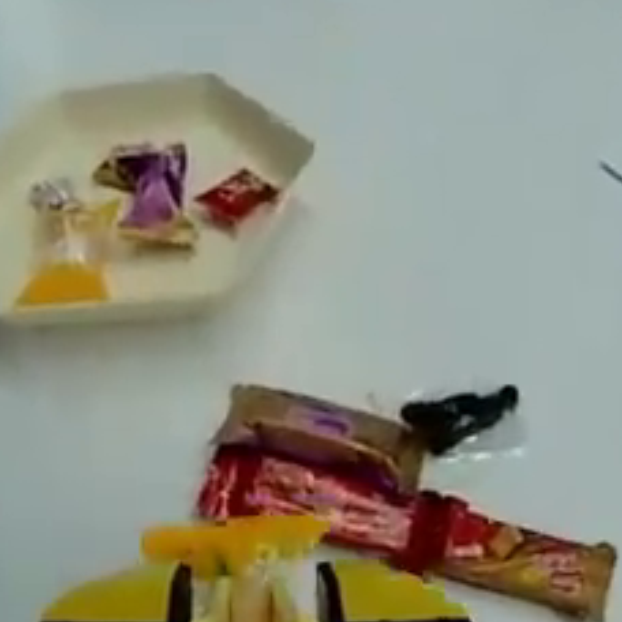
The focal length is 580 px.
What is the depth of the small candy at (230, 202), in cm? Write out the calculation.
Actual span ≈ 3.9 cm
Edge pixels: (208, 216), (266, 180)
Span in the image = √((266 − 208)² + (216 − 180)²) = 68 px
Distance = focal length × actual span ÷ span in the image = 580 × 3.9 ÷ 68 = 33.3 cm
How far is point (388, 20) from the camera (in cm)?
50.3
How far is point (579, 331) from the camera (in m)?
0.271
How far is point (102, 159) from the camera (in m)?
0.360
